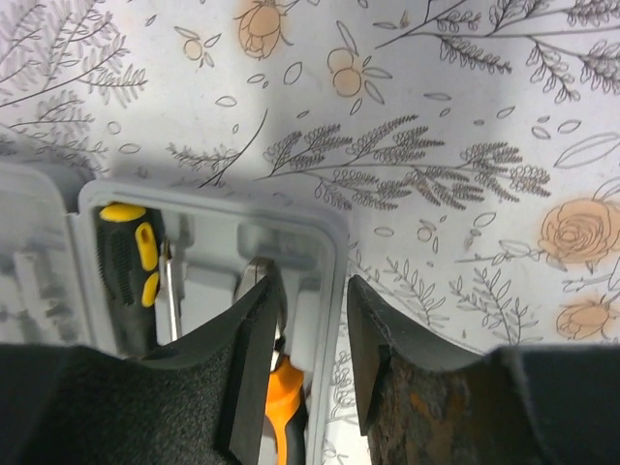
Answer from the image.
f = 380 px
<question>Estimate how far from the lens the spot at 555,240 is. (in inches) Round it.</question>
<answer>~6 inches.</answer>
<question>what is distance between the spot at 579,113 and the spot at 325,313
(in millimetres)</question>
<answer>~117 millimetres.</answer>
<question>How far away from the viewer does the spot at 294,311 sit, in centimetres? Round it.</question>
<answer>~17 centimetres.</answer>
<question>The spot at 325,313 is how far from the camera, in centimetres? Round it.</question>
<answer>~16 centimetres.</answer>
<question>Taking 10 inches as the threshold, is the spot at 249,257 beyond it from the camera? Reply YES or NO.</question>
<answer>NO.</answer>
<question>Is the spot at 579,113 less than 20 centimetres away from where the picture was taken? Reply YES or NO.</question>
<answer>YES.</answer>
